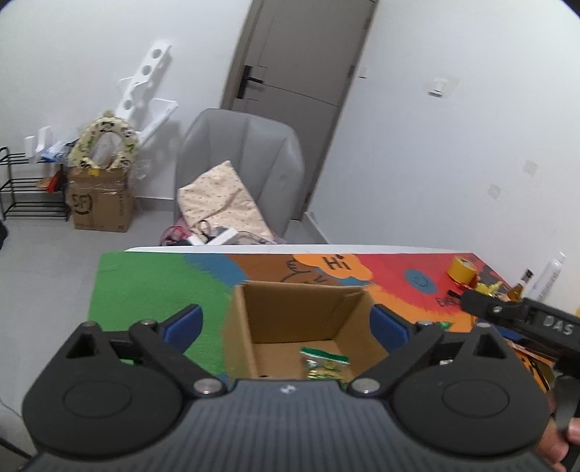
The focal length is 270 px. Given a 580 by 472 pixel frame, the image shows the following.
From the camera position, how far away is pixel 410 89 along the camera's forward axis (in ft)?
4.068

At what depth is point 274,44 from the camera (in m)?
1.424

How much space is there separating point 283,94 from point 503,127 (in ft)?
4.554

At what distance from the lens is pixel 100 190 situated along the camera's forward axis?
1270 mm

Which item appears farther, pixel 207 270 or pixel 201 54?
pixel 201 54

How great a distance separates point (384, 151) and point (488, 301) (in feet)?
4.937

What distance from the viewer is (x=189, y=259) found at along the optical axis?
0.419m

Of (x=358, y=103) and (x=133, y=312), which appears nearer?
(x=133, y=312)

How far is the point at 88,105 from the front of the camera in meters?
1.193

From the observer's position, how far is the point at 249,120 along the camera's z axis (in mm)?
964

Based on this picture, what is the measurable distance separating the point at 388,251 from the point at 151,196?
167.7 centimetres

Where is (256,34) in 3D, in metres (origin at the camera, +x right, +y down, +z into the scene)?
(-0.192, -1.332, 1.344)

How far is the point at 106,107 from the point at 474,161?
2048 mm

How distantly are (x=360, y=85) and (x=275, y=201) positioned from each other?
50.98 inches

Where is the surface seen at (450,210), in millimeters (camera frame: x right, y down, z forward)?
(741, -148, 1060)

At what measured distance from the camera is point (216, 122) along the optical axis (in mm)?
894

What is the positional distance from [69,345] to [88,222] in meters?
1.737

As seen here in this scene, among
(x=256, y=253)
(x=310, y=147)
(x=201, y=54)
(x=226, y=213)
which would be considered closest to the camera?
(x=256, y=253)

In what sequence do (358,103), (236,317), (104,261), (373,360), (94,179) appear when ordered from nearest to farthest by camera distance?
1. (236,317)
2. (373,360)
3. (104,261)
4. (94,179)
5. (358,103)

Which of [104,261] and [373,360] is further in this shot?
[104,261]

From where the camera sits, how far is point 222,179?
0.916 metres

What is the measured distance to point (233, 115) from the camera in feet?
3.069

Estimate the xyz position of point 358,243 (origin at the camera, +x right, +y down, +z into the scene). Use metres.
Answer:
(0.451, 0.002, 1.658)
